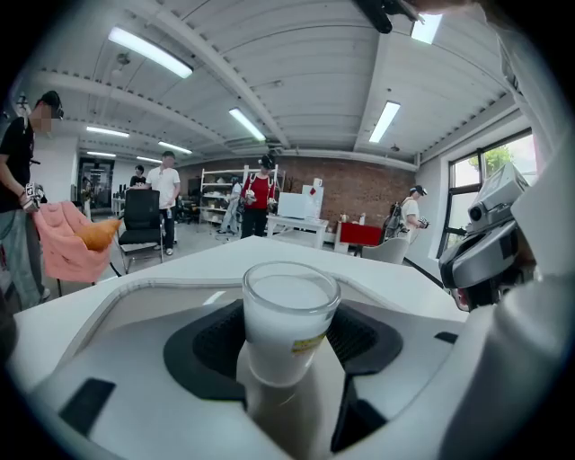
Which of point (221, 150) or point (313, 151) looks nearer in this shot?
point (313, 151)

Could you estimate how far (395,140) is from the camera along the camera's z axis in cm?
230.1

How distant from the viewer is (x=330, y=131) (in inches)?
107.68

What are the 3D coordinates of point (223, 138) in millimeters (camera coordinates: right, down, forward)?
(-1962, -2875, 3514)

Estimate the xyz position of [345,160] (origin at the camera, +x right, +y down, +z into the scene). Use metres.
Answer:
(1.663, -2.012, 3.416)

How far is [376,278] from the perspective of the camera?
27.8 cm

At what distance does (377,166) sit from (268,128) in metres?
3.103

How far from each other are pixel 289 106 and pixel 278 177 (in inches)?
80.12

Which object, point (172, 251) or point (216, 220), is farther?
point (216, 220)

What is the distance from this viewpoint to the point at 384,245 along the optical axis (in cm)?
107.3

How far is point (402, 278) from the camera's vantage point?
0.274 metres

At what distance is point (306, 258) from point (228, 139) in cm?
456.6

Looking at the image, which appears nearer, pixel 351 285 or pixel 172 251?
pixel 351 285

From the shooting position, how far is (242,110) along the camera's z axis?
2.219 meters

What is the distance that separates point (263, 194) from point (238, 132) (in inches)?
114.40

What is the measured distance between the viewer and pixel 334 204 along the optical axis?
3708mm

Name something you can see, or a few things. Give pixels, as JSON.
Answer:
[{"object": "cup", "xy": [289, 319]}]

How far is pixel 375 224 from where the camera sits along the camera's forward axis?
11.139 ft
